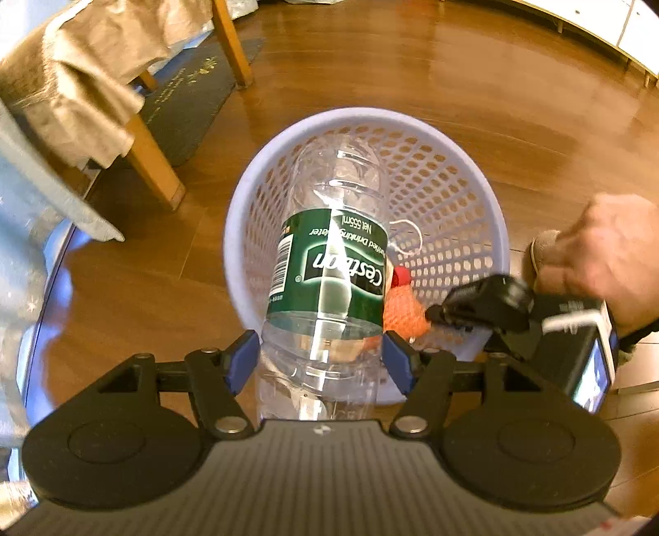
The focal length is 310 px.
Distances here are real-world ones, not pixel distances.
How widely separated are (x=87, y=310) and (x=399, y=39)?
1061 millimetres

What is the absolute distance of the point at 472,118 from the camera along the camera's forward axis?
56.2 centimetres

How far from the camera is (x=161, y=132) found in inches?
24.89

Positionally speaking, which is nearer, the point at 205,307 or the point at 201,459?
the point at 201,459

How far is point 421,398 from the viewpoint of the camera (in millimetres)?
70

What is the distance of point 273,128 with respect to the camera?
1.930 feet

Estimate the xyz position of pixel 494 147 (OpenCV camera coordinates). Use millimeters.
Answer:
(355, -232, 523)

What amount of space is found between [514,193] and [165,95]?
91.0 centimetres

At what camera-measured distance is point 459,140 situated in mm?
537

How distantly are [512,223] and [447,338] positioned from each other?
0.326 metres

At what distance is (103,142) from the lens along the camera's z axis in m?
0.295

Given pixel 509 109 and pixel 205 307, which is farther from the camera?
pixel 509 109

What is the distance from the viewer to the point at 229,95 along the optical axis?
2.171 ft

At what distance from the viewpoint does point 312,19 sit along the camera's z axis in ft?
2.727

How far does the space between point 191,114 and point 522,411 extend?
0.796 meters

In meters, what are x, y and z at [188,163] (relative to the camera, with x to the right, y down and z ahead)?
(-0.275, -0.204, 0.576)

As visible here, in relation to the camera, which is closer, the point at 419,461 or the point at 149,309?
the point at 419,461
